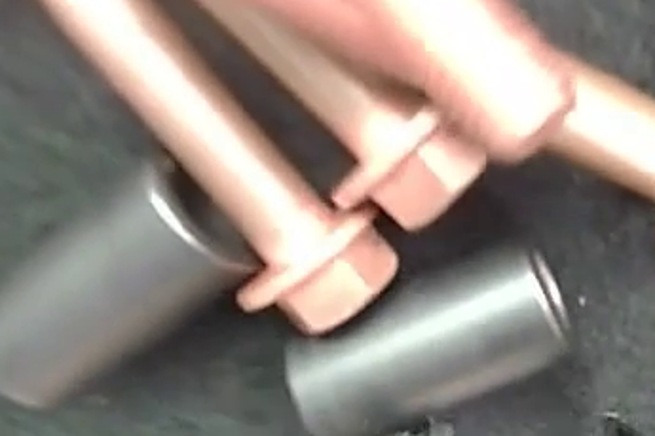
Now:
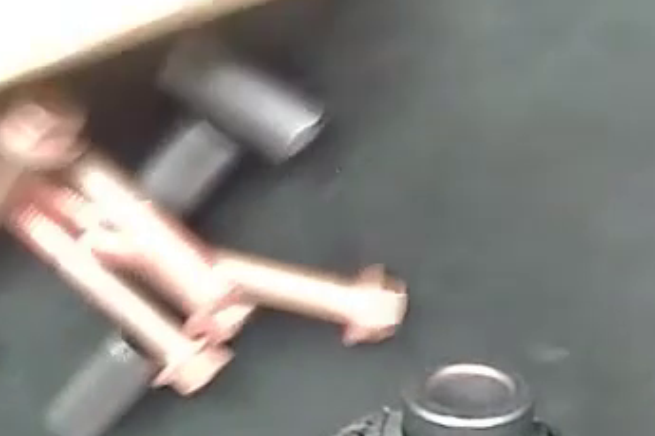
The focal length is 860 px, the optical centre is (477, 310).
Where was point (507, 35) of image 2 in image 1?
out of view
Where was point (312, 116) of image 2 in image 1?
out of view
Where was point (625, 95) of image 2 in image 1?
out of view
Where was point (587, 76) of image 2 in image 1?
out of view
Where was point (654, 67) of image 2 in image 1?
out of view
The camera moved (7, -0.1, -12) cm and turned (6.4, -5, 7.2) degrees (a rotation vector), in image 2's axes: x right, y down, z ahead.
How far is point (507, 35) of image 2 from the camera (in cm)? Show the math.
In image 1: out of view, so can't triangulate
Estimated depth ≈ 19.7 cm
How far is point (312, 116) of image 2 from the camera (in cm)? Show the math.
In image 1: out of view, so can't triangulate
Estimated depth ≈ 20.0 cm
